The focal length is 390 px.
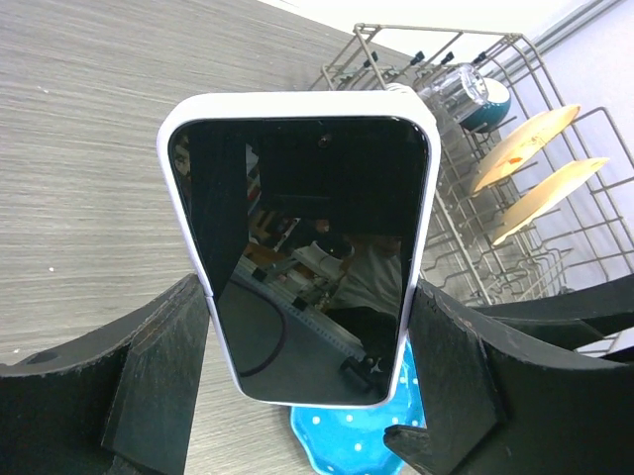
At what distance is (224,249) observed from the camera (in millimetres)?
127

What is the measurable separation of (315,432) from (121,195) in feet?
1.07

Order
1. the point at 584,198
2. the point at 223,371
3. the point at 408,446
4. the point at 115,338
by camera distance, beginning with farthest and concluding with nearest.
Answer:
the point at 584,198, the point at 223,371, the point at 408,446, the point at 115,338

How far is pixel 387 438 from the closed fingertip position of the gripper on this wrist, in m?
0.08

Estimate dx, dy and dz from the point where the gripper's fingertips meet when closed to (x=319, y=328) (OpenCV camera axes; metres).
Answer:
(0.004, 0.016, 0.003)

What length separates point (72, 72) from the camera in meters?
0.41

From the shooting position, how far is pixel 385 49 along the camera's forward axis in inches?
28.33

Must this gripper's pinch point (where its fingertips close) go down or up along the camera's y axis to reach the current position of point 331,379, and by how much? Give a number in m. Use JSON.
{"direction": "down", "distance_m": 0.044}

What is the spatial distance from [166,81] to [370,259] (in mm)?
438

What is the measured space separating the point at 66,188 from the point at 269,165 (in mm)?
354

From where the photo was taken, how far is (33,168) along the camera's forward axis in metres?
0.36

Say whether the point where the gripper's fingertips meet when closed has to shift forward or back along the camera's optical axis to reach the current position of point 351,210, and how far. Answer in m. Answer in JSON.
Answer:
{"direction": "back", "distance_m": 0.033}

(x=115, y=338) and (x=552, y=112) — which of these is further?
(x=552, y=112)

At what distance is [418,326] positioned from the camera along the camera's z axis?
13.2cm

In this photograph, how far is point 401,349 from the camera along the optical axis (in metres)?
0.15

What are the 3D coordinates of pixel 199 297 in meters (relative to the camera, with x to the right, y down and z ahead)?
(-0.039, 0.019, 0.129)

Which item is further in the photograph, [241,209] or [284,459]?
[284,459]

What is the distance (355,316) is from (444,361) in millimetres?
44

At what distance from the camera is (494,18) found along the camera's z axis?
0.75 metres

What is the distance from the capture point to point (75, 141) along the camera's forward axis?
0.39 meters

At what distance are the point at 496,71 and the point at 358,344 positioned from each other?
0.93 m

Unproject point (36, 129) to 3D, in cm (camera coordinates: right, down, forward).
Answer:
(-27.5, -10.8, 37.5)

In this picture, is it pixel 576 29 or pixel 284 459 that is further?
pixel 576 29

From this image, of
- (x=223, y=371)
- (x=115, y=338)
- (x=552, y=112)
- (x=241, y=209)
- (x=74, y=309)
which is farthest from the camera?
(x=552, y=112)

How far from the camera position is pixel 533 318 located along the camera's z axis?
19.3cm

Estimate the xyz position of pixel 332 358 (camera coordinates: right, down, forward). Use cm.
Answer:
(0.6, 5.0, 16.3)

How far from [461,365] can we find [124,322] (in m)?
0.09
